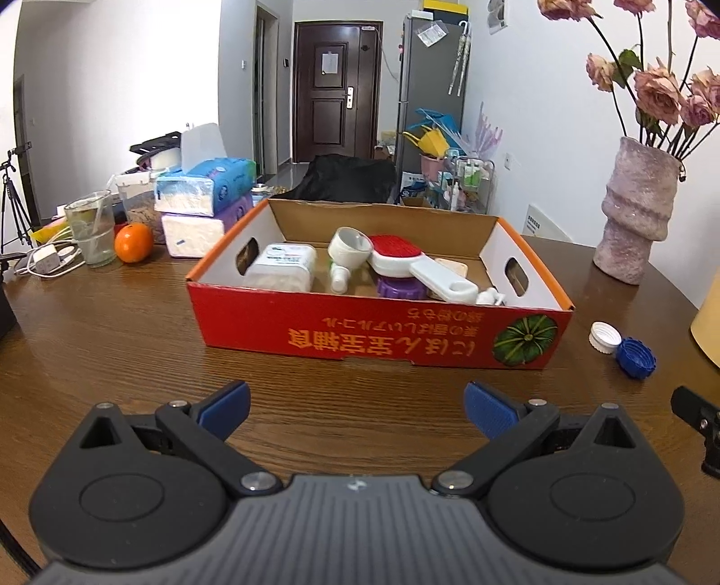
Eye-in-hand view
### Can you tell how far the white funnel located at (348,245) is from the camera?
I'd estimate 1.2 ft.

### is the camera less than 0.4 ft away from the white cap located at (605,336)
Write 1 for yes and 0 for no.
0

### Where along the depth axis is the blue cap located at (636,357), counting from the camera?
Around 0.9 ft.

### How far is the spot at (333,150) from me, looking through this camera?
Around 14.2 ft.

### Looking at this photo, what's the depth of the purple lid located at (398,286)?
Around 1.2 ft.

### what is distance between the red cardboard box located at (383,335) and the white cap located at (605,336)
Looks like 0.9 ft.

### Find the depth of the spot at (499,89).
That's 5.4 ft.

